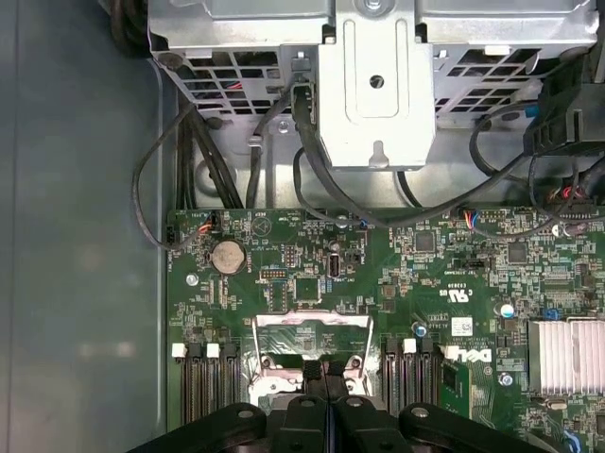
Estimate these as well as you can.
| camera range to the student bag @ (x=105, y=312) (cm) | Student bag not found. |
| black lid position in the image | Not found. |
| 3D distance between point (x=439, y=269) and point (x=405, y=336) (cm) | 4.7 |
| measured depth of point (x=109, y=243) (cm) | 17.3 |
